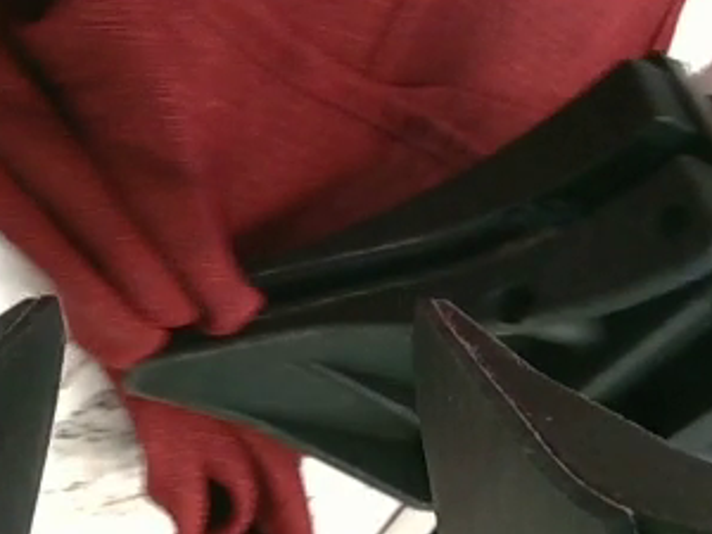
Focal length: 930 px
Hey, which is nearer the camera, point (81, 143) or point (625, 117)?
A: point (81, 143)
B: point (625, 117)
A

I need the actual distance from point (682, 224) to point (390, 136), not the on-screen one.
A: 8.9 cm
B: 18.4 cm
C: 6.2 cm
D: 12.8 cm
A

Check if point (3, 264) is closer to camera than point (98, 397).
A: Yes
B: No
A

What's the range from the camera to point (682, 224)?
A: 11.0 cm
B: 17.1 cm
B

